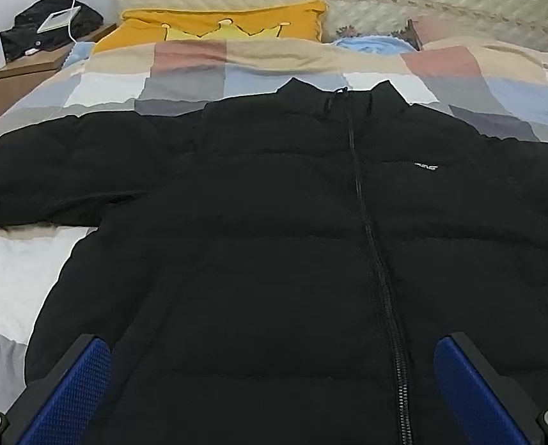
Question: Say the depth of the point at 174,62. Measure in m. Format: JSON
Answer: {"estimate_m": 0.853}

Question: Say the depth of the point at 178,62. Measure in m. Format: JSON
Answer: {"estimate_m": 0.851}

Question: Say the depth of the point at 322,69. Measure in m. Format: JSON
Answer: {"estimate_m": 0.856}

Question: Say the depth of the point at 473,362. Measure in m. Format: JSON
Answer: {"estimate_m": 0.090}

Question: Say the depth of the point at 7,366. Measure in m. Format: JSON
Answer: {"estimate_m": 0.301}

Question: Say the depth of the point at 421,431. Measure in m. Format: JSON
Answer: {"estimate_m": 0.220}

